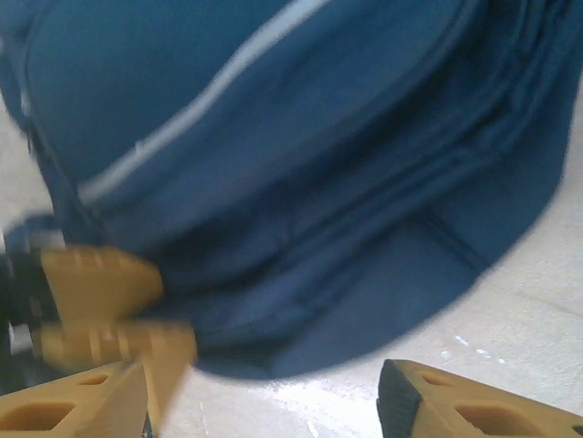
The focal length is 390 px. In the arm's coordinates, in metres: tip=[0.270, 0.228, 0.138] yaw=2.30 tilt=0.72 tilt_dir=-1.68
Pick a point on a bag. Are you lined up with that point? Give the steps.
Bag: pixel (294, 150)
Where the gripper would land if it went straight down: (385, 314)
Error right in the picture ≈ -0.028 m
Error up in the picture ≈ 0.076 m
Picture right, in the arm's axes = (cos(yaw), sin(yaw)) = (cos(2.30), sin(2.30)) = (-0.666, 0.746)
Picture up, in the arm's axes = (-sin(yaw), cos(yaw)) = (-0.746, -0.666)
Move = error right × picture right + error up × picture up = -0.028 × (-0.666, 0.746) + 0.076 × (-0.746, -0.666) = (-0.038, -0.072) m
Goal = tip + move = (0.270, 0.228) + (-0.038, -0.072) = (0.232, 0.156) m
Length of the move = √((-0.038)² + (-0.072)²) = 0.081 m
Lined up (within 0.02 m)? 0.081 ≥ 0.02, so no
